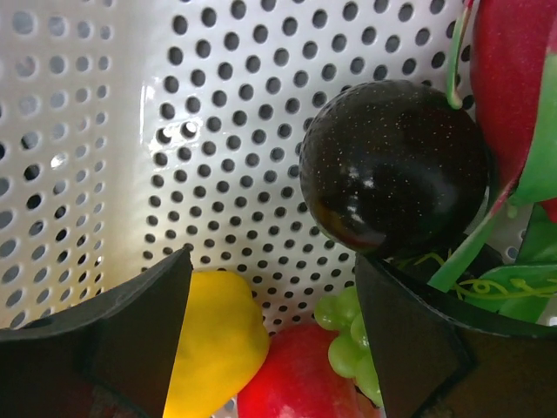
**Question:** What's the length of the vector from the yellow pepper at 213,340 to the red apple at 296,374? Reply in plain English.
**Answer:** Measured in 3D, the distance from the yellow pepper at 213,340 to the red apple at 296,374 is 1.9 in.

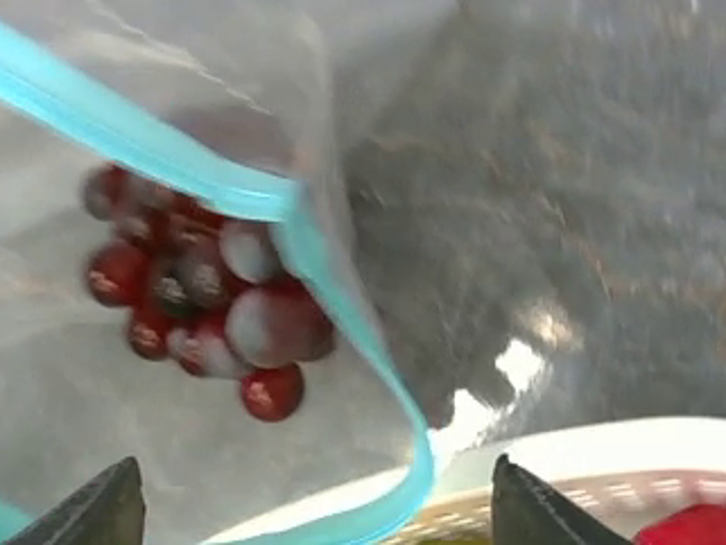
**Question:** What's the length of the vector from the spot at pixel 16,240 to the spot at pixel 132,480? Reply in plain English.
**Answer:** Measured in 3D, the distance from the spot at pixel 16,240 to the spot at pixel 132,480 is 11.8 in.

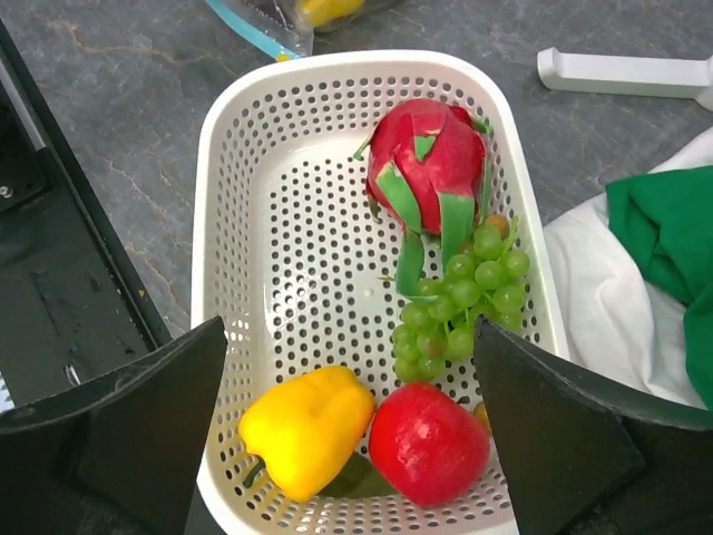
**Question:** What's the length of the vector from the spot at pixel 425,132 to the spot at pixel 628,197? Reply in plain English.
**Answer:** Measured in 3D, the distance from the spot at pixel 425,132 to the spot at pixel 628,197 is 7.9 in.

